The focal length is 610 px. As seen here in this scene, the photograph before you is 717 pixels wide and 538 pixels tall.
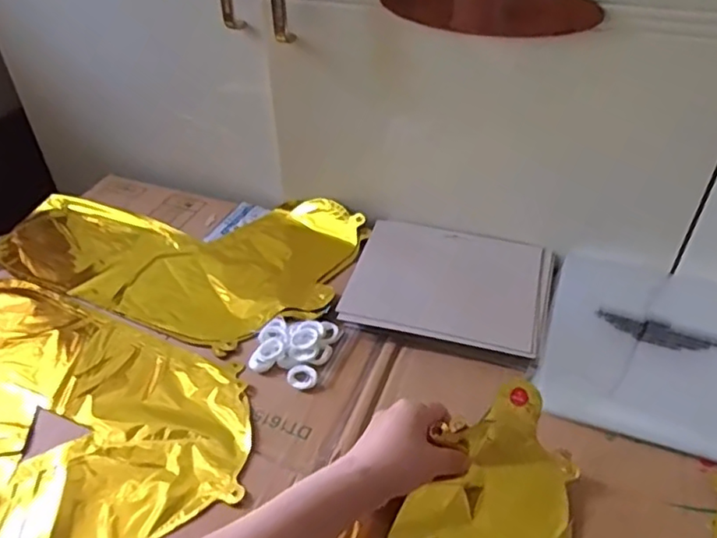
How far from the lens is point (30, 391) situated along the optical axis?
1.821 ft

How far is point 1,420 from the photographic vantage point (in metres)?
0.539

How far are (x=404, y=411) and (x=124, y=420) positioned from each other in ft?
0.843

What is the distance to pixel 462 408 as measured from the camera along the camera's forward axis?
1.805 feet

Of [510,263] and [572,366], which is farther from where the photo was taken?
[510,263]

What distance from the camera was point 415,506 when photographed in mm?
469

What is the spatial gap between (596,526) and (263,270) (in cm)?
42.2

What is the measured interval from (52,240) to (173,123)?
1.585 feet

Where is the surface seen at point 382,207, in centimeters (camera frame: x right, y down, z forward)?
(2.8, -7.4, 73.6)

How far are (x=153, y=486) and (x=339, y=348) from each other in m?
0.208

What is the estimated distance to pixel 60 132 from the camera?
1.050 metres

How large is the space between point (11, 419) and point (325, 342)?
0.290 m

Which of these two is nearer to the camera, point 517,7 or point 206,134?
point 517,7

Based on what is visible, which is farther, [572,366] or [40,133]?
[40,133]

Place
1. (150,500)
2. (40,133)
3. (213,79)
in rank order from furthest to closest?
(213,79) → (40,133) → (150,500)

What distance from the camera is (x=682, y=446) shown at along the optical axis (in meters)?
0.532

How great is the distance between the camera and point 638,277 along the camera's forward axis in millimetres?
658

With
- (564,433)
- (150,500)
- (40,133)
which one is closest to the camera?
(150,500)

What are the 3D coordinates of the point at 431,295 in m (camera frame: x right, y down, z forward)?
(0.077, 0.029, 0.653)

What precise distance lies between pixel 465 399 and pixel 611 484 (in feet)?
0.441

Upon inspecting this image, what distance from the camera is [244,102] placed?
1.185 m

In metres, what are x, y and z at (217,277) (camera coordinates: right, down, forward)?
(-0.157, 0.010, 0.681)

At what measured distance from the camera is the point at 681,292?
2.156 ft
